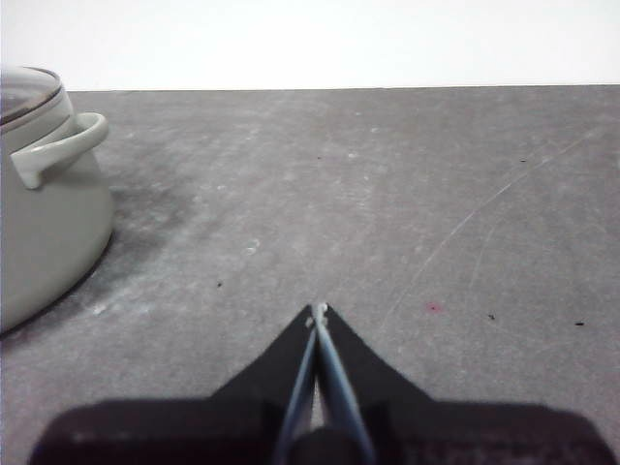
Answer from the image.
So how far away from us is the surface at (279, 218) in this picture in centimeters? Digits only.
40.7
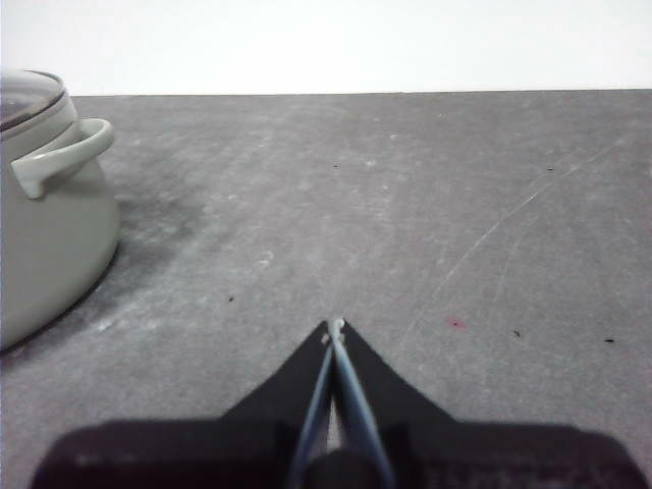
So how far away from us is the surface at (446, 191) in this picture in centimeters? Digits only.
44.5
